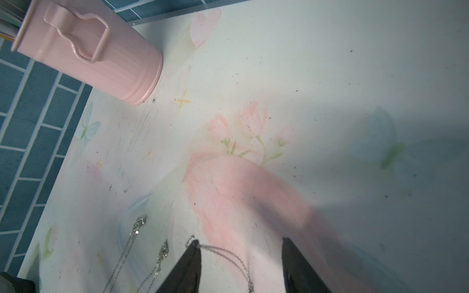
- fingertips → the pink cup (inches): 9.1
